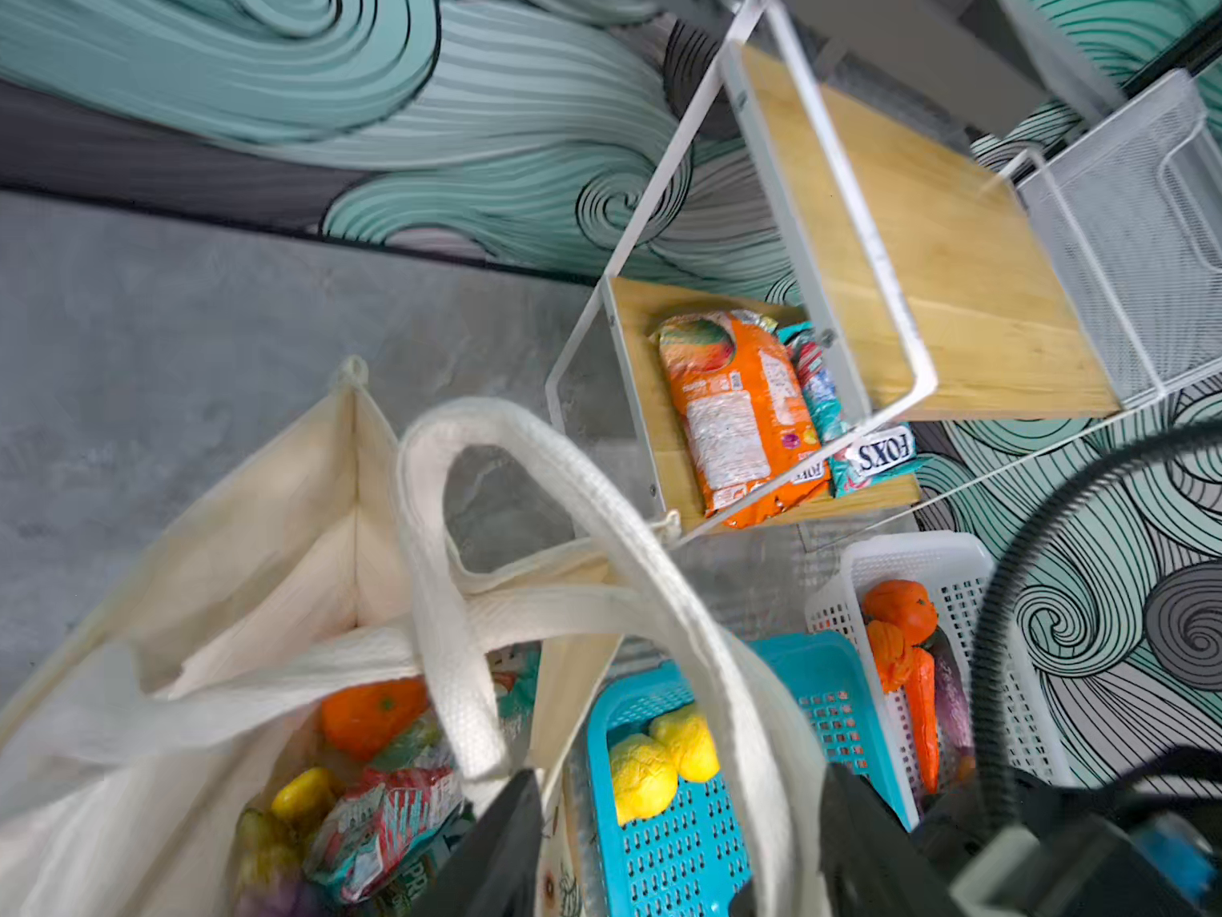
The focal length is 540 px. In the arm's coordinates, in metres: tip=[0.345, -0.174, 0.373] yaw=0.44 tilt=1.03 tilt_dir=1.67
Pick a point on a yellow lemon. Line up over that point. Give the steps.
Yellow lemon: pixel (680, 729)
Going straight down, the gripper lands at: (449, 789)
Gap right in the picture ≈ 0.185 m
Gap up in the picture ≈ 0.038 m
Picture right, in the arm's axes = (cos(yaw), sin(yaw)) = (cos(0.44), sin(0.44)) = (0.905, 0.426)
Picture up, in the arm's axes = (-sin(yaw), cos(yaw)) = (-0.426, 0.905)
Move = gap right * picture right + gap up * picture up = 0.185 * (0.905, 0.426) + 0.038 * (-0.426, 0.905) = (0.151, 0.113) m
Target = tip + move = (0.345, -0.174) + (0.151, 0.113) = (0.496, -0.061) m
Length of the move = sqrt(0.151^2 + 0.113^2) = 0.189 m
Lined up to begin with (within 0.02 m)? 0.189 >= 0.02, so no
